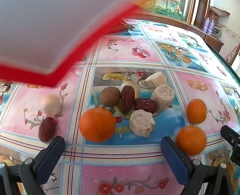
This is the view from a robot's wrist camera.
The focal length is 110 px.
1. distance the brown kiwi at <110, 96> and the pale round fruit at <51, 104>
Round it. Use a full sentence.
Going straight from the brown kiwi at <110, 96> to the pale round fruit at <51, 104> covers 7 centimetres.
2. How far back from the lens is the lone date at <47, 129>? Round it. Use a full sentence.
The distance from the camera to the lone date at <47, 129> is 10 centimetres.
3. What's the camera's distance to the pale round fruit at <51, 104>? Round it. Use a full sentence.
The distance between the lens and the pale round fruit at <51, 104> is 12 centimetres.
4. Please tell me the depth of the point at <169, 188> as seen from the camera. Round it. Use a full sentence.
The z-distance from the camera to the point at <169, 188> is 7 centimetres.
